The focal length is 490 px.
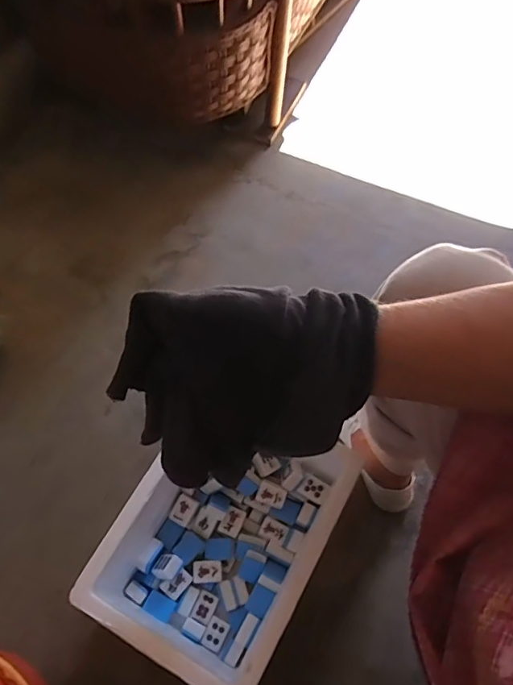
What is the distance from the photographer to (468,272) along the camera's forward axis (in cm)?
42.1

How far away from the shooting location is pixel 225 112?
3.323 feet

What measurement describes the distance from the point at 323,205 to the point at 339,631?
81.9 cm

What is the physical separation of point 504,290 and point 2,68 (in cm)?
103.5

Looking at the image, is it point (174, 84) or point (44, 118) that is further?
point (44, 118)

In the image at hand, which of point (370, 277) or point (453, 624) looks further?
point (370, 277)

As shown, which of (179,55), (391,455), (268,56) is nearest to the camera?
(391,455)

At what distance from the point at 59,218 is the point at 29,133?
0.17 metres

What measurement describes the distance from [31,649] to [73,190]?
89.3 cm

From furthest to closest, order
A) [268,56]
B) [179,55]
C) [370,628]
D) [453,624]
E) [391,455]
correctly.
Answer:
[268,56]
[179,55]
[370,628]
[391,455]
[453,624]

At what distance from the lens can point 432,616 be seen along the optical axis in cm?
36.3

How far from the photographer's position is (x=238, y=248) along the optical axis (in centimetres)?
104.7

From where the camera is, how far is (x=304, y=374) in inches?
13.03

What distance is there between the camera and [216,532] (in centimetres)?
68.5

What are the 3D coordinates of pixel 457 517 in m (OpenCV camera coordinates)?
(0.164, 0.144, 0.393)

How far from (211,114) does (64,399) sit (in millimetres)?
613

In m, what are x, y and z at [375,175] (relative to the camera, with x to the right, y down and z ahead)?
(0.571, -0.793, 2.494)

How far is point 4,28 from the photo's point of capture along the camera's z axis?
0.94m

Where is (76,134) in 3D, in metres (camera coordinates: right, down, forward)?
(-0.387, -0.436, 1.073)

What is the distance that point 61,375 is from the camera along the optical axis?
847 millimetres

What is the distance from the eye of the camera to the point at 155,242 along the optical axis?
100.8 cm

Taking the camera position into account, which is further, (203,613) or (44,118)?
(44,118)

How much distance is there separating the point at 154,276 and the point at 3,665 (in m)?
0.70
